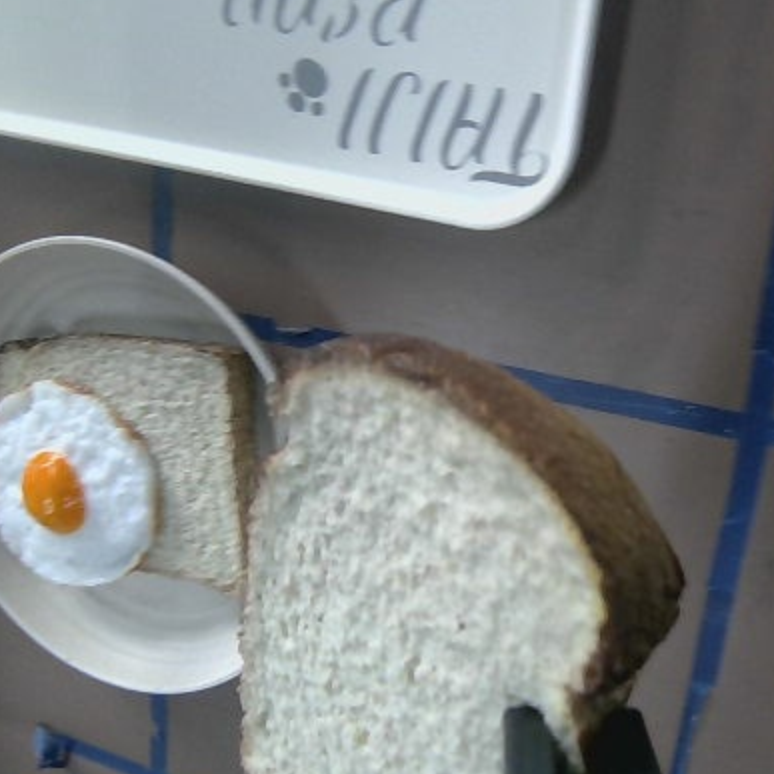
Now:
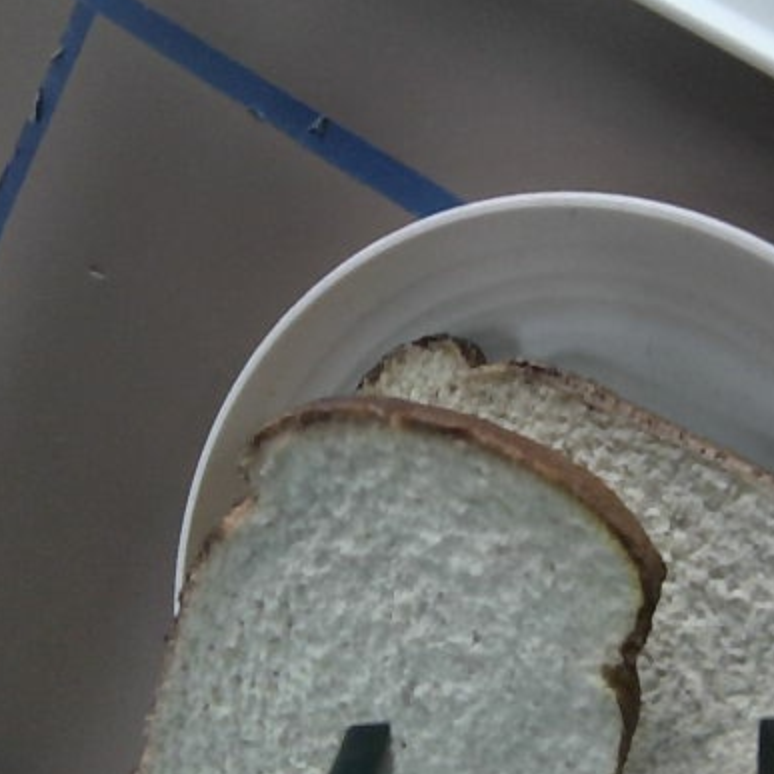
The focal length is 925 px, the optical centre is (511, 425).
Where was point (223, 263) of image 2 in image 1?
out of view
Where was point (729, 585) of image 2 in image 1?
[171, 400]
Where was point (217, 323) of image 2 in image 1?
out of view
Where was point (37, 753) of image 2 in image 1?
out of view
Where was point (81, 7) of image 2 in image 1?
out of view
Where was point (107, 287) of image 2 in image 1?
out of view
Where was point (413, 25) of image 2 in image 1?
out of view
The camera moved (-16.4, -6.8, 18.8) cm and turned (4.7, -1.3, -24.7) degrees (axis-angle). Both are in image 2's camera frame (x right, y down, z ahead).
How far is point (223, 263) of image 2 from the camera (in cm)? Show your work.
Same point in image 1: out of view, so can't triangulate
Depth ≈ 27.0 cm
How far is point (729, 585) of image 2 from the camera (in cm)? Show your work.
Same point in image 1: (171, 400)
Lens distortion: small
Corrected for the turn = (171, 400) rotated by (-4.7, 1.3, 24.7) degrees = (221, 340)
Disparity in x = 221 - 729 = -508 px
Pixels from centre = 221 - 511 = -290 px
Depth = (focal length * move right - pixels from centre * move ahead) / disparity = (925 * (-16.4) - (-290) * 18.8) / (-508) = (-15170 - (-5452)) / (-508) = -9718 / (-508) = 19.1 cm
